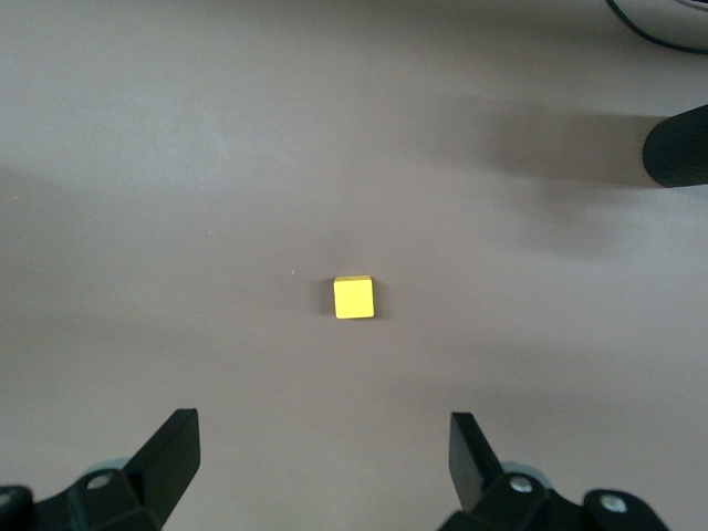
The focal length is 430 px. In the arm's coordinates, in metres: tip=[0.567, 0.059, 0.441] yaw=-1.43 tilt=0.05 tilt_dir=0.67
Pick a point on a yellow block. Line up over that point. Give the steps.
Yellow block: at (352, 290)
Where the gripper would land: (352, 289)
Error right in the picture: about 0.000 m
Error up in the picture: about -0.001 m
Picture right, in the arm's axes = (cos(yaw), sin(yaw)) = (cos(-1.43), sin(-1.43)) = (0.140, -0.990)
Picture up, in the arm's axes = (-sin(yaw), cos(yaw)) = (0.990, 0.140)
Move = error right * picture right + error up * picture up = 0.000 * (0.140, -0.990) + (-0.001) * (0.990, 0.140) = (-0.001, 0.000) m
New position = tip + move = (0.567, 0.059) + (-0.001, 0.000) = (0.566, 0.059) m
Distance to move = sqrt((-0.001)^2 + 0.000^2) = 0.001 m
Lined up to begin with (within 0.02 m)? 0.001 < 0.02, so yes
